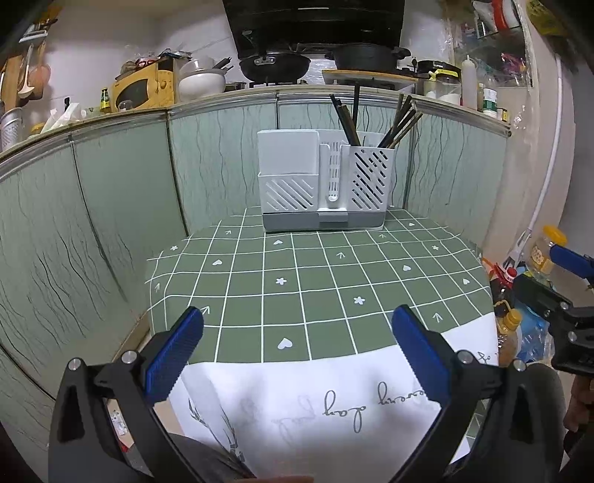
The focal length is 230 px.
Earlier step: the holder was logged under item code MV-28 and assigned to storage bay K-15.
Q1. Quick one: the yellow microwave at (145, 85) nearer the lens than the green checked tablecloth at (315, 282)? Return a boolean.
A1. false

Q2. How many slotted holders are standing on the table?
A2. Just one.

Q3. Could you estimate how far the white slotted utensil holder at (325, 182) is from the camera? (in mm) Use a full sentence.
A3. From the lens, the white slotted utensil holder at (325, 182) is about 389 mm away.

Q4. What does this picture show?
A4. A robot or hand-held gripper faces a kitchen table with a green grid-patterned cloth and a utensil holder with dark sticks in it, while pans and other kitchen items sit on a counter behind.

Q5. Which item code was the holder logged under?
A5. The holder was logged under item code MV-28.

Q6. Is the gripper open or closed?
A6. The gripper is open.

